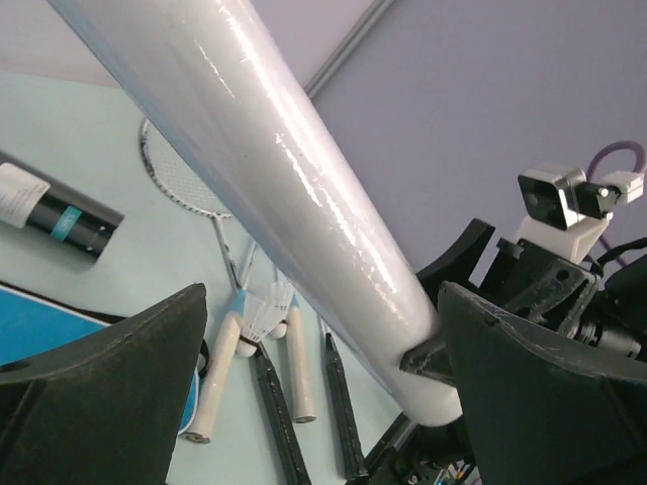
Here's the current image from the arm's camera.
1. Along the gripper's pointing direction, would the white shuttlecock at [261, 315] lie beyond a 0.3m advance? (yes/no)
No.
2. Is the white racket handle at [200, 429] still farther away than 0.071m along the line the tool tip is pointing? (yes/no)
No.
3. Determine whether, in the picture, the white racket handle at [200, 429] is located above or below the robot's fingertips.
In the picture, the white racket handle at [200, 429] is below the robot's fingertips.
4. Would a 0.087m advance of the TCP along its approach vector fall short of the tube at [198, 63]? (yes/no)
No.
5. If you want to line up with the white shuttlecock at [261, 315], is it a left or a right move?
Hmm, left.
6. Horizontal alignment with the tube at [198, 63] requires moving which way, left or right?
Should be left.
